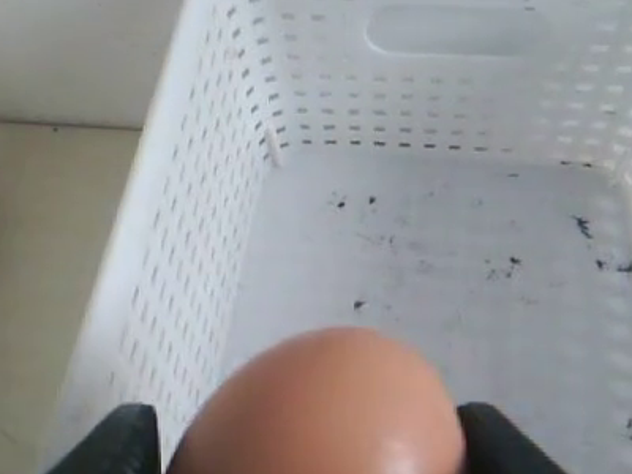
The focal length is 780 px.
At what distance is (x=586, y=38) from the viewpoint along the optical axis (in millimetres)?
227

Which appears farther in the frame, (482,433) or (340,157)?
(340,157)

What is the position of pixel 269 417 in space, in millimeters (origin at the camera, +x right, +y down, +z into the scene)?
(-6, 22, 97)

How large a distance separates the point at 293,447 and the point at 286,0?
0.544 feet

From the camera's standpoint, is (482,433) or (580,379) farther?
(580,379)

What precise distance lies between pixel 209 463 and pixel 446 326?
15.6 centimetres

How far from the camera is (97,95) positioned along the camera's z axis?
0.285 meters

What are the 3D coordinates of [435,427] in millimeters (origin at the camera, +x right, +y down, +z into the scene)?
(15, 25, 101)

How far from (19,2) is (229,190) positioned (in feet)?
0.304

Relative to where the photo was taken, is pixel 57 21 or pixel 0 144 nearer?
pixel 57 21

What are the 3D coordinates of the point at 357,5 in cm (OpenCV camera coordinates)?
(1.2, -6.7, 22.8)

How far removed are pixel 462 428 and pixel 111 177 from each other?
8.25 inches

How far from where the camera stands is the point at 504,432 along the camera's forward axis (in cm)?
10.6

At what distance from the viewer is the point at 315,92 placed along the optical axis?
0.849 feet

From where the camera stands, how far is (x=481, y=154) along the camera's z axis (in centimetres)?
27.4

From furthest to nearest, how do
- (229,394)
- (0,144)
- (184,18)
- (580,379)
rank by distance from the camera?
(0,144) > (580,379) > (184,18) > (229,394)

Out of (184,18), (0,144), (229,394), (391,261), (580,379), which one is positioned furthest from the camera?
(0,144)

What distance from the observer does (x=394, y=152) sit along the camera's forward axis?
0.916 feet

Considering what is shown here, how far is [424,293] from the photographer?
0.251 meters

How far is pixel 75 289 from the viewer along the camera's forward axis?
263 mm

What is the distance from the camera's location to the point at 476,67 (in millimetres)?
242

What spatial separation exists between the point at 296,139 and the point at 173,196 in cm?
9.5
